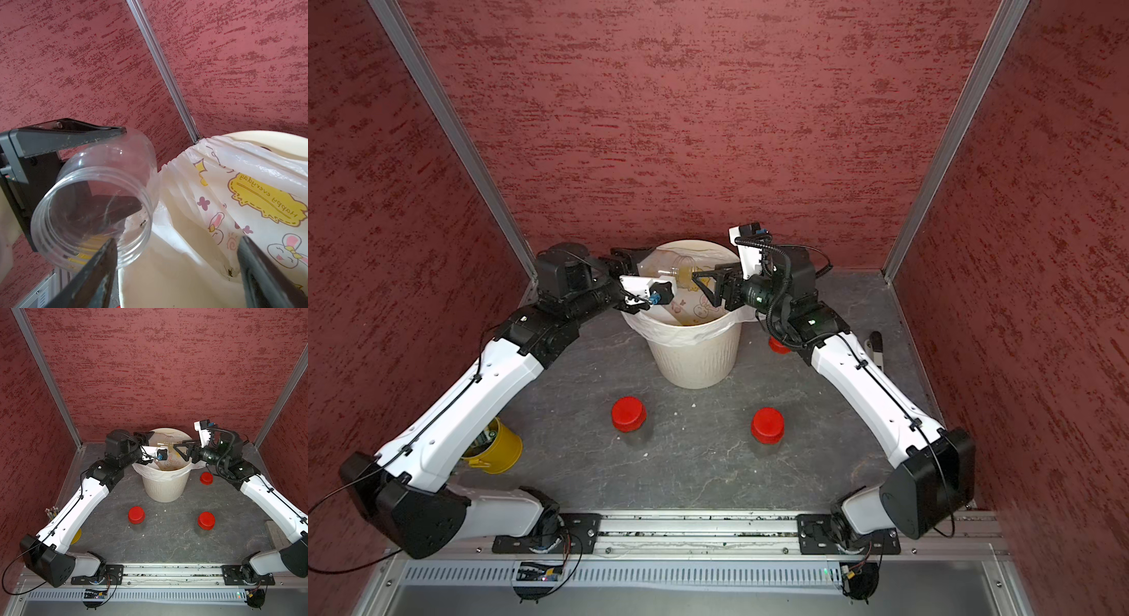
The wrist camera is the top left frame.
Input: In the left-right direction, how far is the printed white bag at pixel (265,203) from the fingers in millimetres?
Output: 132 mm right
